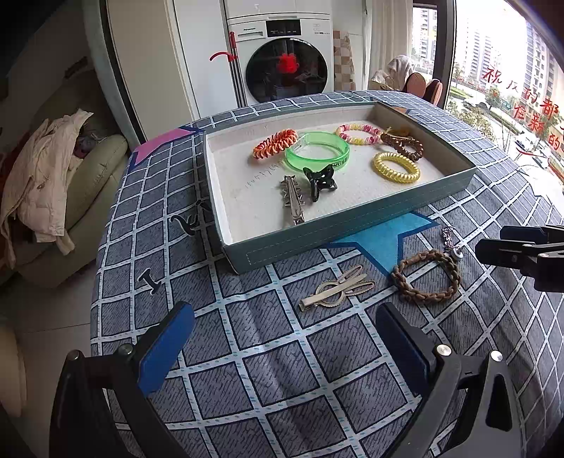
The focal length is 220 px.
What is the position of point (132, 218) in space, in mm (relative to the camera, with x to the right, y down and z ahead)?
(-186, -28, 220)

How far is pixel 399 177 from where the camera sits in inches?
7.92

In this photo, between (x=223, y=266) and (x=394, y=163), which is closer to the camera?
(x=223, y=266)

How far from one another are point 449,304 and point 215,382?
0.574ft

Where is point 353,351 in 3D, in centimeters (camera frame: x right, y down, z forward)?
(4.3, 6.9, 11.7)

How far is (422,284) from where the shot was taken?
0.456ft

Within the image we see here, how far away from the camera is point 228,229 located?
184 mm

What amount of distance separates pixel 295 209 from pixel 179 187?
15.4 centimetres

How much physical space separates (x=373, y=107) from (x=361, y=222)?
10.74 inches

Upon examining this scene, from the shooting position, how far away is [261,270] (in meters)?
0.160

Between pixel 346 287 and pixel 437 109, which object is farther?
pixel 437 109

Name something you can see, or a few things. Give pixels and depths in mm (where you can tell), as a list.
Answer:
- brown braided bracelet [427,277]
- shallow teal cardboard tray [353,226]: 162 mm
- beige flat hair clip [337,287]: 143 mm

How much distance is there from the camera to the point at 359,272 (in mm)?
150

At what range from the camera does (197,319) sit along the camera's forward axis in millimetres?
142

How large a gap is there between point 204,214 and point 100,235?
0.890 metres

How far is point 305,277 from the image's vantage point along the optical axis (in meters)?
0.154

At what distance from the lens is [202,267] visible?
0.544 feet

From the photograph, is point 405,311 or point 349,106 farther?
point 349,106
